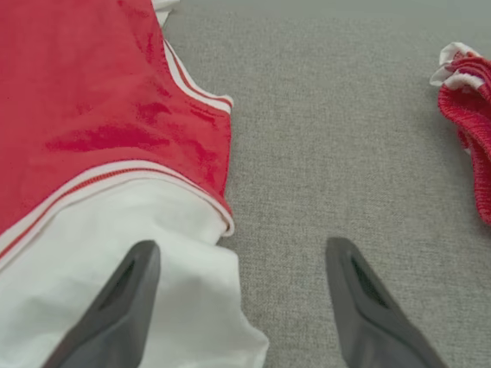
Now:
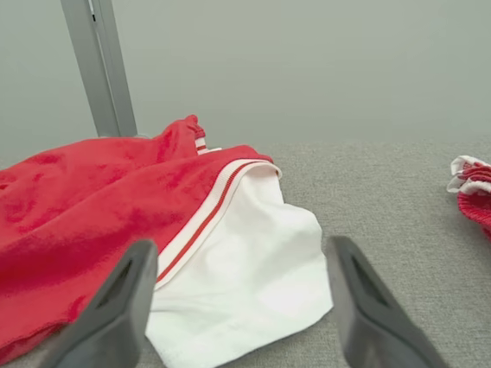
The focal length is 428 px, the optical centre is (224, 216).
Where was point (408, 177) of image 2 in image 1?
[390, 62]
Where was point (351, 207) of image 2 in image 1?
[317, 88]
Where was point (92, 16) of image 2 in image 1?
out of view
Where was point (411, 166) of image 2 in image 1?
[396, 49]
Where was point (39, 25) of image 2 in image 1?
out of view
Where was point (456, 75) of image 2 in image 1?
out of view
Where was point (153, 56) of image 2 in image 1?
out of view
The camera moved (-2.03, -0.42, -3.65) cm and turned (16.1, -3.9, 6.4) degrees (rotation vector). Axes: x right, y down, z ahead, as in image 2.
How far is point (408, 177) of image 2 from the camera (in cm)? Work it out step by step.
In image 1: (390, 62)
Lens distortion: small
Without the rotation = (390, 62) rotated by (-16.1, 3.9, -6.4) degrees = (401, 168)
Disparity in y = 168 − 177 = -9 px, too small to triangulate
Estimated depth ≈ 34.0 cm
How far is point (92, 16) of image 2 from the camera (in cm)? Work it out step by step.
In image 1: out of view, so can't triangulate
Estimated depth ≈ 63.1 cm
